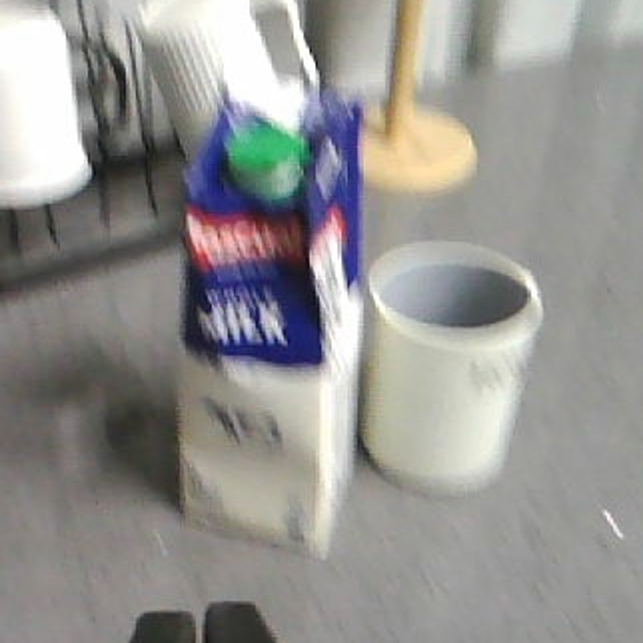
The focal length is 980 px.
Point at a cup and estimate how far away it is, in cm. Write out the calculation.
Location: (456, 316)
Endpoints: (445, 492), (457, 245)
Apparent size = sqrt((457 - 445)^2 + (492 - 245)^2) = 247 px
Actual size: about 13.1 cm
Depth = focal length * actual size / apparent size = 980 * 13.1 / 247 = 52.0 cm
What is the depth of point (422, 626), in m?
0.448
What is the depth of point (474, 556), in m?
0.477
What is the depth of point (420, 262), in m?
0.514
